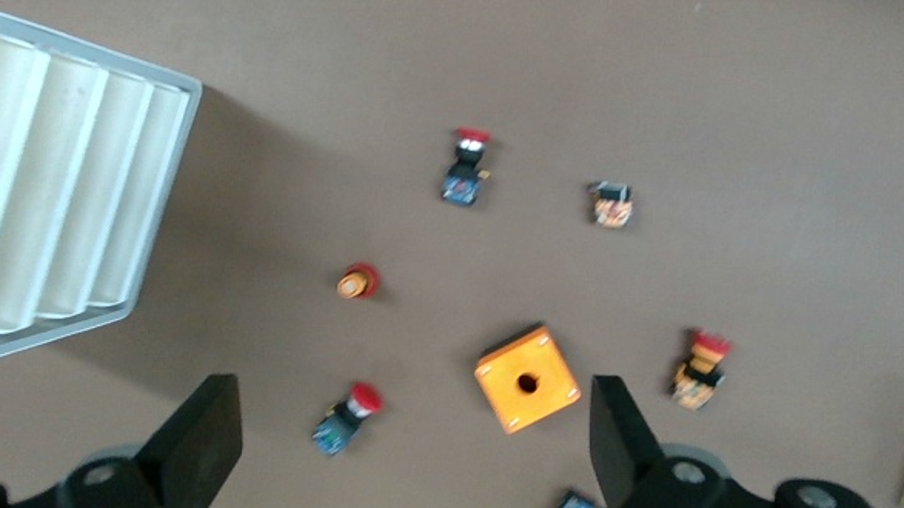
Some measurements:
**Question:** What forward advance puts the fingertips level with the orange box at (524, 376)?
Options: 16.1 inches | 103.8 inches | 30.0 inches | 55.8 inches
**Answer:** 16.1 inches

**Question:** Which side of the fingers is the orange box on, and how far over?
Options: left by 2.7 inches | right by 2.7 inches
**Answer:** right by 2.7 inches

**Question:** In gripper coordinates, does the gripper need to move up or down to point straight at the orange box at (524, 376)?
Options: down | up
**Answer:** down

